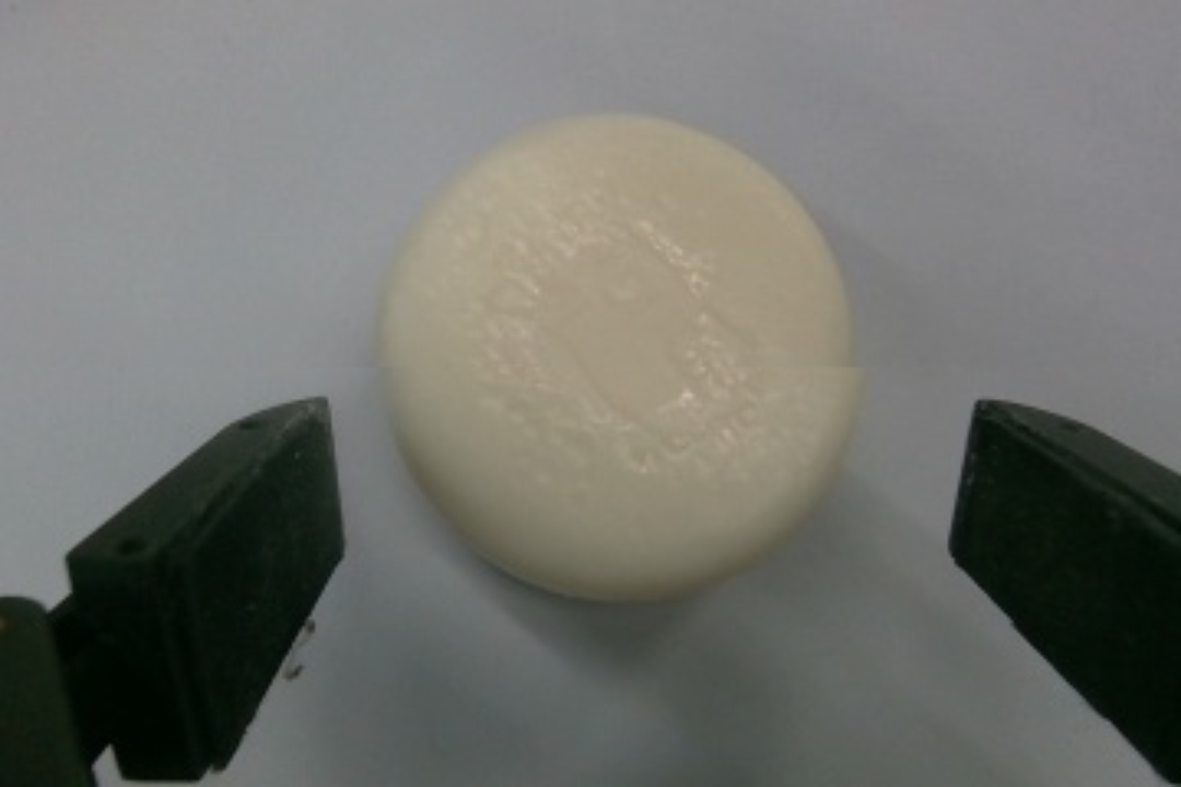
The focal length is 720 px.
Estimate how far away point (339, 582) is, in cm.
11.9
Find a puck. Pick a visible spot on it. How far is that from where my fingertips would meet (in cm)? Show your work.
Where the fingertips would meet: at (645, 434), depth ≈ 11.2 cm
Puck: at (618, 352), depth ≈ 9.0 cm
Forward = object depth - fingertip depth = 9.0 - 11.2 = -2.2 cm
Right of the fingertips ≈ -0.5 cm
Down from the fingertips ≈ -1.2 cm
Straight-line distance = sqrt(forward^2 + right^2 + down^2) = sqrt((-2.2)^2 + (-0.5)^2 + (-1.2)^2) = 2.6 cm
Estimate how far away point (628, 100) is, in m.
0.14
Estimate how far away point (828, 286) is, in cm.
9.3
